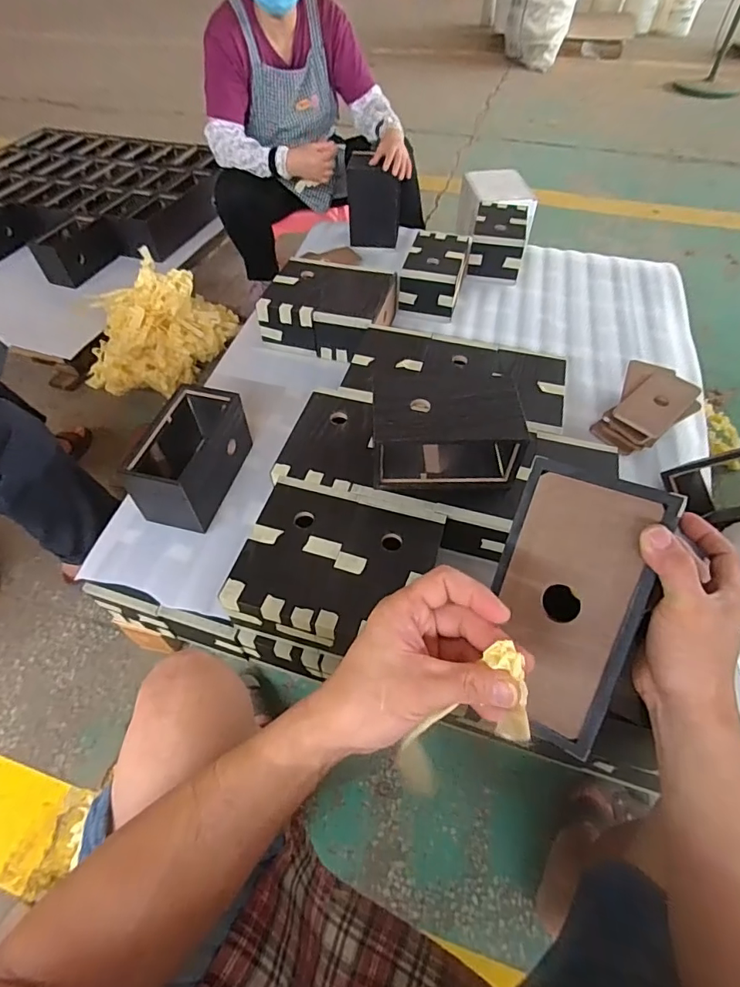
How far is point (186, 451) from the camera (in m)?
0.788
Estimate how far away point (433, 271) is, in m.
1.185
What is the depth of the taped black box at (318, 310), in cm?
114.3
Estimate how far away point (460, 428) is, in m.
0.676
